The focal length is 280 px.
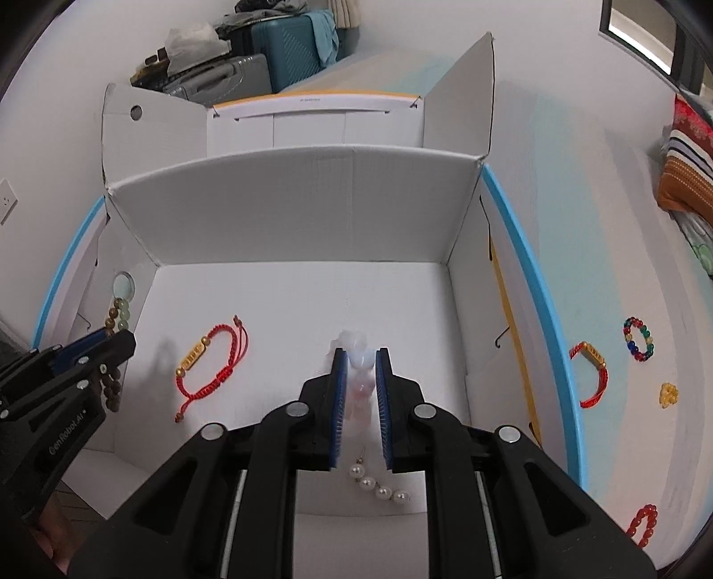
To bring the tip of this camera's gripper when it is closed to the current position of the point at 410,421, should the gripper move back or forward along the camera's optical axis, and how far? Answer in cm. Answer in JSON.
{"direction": "back", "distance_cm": 5.9}

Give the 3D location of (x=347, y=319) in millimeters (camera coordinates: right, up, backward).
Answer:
(-13, -24, -230)

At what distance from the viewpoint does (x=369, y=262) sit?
262 mm

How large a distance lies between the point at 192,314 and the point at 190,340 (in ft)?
0.088

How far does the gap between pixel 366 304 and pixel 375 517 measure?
6.91 inches

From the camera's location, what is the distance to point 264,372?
203 mm

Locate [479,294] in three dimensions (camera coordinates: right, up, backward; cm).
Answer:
(8.3, -0.3, -18.4)

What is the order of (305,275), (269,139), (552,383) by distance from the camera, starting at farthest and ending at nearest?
1. (269,139)
2. (305,275)
3. (552,383)

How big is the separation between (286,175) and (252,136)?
0.831 feet

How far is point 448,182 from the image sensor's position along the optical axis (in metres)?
0.185

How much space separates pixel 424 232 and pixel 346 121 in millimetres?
244

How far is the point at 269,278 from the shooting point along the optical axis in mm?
251

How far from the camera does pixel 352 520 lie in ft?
0.474

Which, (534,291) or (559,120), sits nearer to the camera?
(534,291)

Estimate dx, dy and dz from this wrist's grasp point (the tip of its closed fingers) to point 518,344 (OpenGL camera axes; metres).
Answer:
(0.082, 0.008, 0.000)

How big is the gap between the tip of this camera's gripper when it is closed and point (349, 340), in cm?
8.8

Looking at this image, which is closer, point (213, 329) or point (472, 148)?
point (472, 148)

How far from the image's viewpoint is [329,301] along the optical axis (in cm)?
23.9

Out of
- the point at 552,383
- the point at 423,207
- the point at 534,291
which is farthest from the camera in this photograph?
the point at 423,207

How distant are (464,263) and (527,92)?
37.94 inches

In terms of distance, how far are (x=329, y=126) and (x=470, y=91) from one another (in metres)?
0.234

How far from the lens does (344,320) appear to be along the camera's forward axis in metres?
0.230

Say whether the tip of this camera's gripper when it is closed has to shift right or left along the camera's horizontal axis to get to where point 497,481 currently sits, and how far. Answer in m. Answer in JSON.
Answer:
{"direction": "right", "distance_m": 0.032}

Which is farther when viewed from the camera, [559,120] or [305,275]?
[559,120]

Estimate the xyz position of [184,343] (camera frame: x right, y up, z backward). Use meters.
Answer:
(-0.165, -0.049, -0.212)

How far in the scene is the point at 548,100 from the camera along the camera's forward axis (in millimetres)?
647

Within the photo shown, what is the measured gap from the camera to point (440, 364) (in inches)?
8.21
